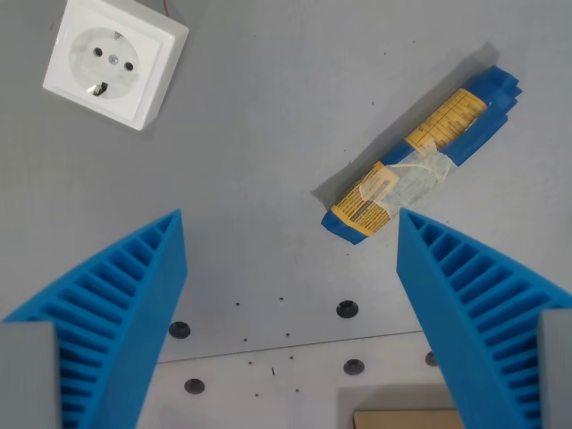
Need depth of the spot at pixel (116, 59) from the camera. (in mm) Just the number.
326
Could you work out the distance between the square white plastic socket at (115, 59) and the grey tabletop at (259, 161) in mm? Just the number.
118
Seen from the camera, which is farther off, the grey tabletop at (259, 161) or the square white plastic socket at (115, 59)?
grey tabletop
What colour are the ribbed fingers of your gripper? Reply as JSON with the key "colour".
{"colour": "blue"}
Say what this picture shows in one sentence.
My blue gripper fingers are over a grey surface with a white power socket, a blue and yellow-orange packet, and part of a brown object at the bottom edge.
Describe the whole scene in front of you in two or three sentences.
I'm looking down at a grey surface, with my two ribbed fingers coming in from the left and right. A white power socket lies at the top left, and a long packet with yellow-orange printed labels lies at the upper right. Towards the bottom there is a seam and several dark round holes or fittings, with part of a brown, box-like object at the lower edge.
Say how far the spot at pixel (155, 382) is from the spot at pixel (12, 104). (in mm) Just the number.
256
